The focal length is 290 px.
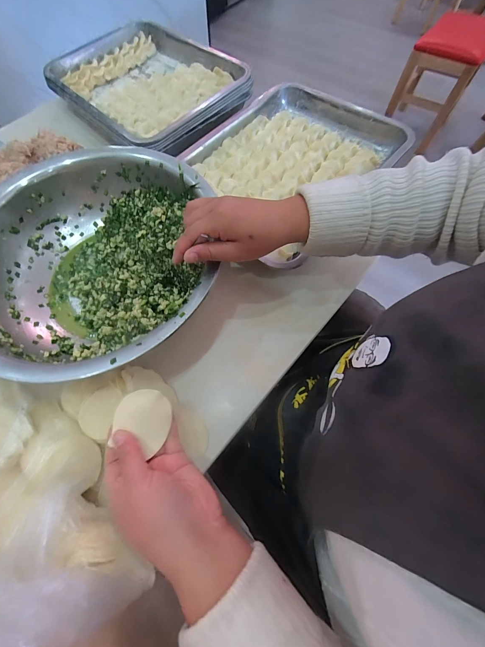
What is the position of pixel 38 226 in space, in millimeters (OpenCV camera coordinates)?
(-321, -155, 413)

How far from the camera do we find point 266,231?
0.276 m

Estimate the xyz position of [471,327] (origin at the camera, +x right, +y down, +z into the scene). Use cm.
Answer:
(14.3, 0.0, 19.2)

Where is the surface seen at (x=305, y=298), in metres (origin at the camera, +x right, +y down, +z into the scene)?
(0.090, -0.041, 0.419)

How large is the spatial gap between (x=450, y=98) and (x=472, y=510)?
6.231 ft

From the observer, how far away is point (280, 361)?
0.386 meters

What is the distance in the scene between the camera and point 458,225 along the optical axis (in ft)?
0.944

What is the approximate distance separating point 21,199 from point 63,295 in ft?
0.502

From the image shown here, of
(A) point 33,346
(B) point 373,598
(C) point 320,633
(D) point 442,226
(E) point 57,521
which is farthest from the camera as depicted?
(A) point 33,346

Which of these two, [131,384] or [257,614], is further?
[131,384]

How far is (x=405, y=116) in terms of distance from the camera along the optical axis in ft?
5.495

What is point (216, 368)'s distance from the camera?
0.379 m

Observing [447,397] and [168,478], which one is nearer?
[447,397]

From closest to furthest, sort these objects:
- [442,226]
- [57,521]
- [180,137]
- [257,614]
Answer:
[257,614] < [57,521] < [442,226] < [180,137]

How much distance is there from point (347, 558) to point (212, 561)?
9.1 cm

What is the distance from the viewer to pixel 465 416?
0.557 ft

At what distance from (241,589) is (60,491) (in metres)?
0.178

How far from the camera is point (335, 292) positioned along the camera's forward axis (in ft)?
1.379

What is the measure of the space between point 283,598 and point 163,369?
0.235 metres

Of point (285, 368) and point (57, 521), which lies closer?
point (57, 521)

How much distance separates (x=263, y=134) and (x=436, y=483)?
0.570 metres

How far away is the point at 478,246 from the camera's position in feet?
0.947

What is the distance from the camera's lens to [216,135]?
496 millimetres
